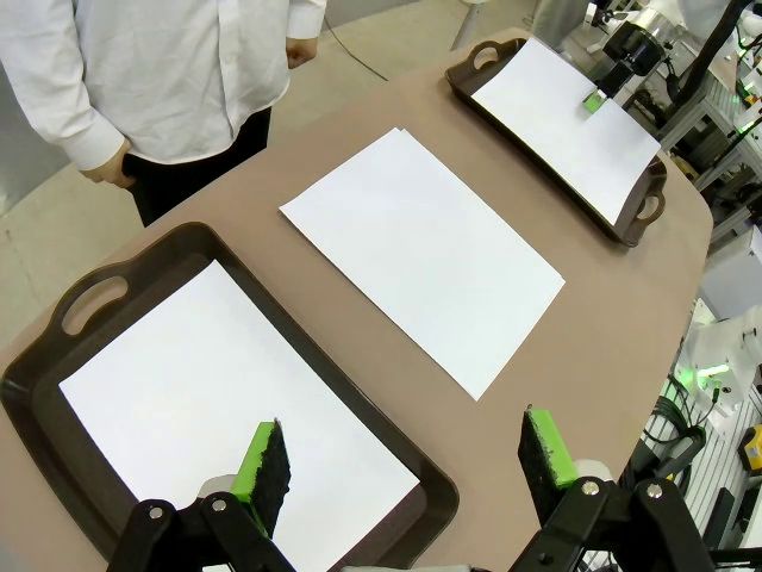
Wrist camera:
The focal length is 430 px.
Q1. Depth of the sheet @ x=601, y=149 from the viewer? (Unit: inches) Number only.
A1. 26.0

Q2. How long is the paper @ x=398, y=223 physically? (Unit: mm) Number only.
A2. 300

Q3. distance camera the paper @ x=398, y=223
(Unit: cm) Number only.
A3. 49.7

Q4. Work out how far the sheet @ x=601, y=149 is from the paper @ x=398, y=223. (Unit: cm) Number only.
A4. 43.8

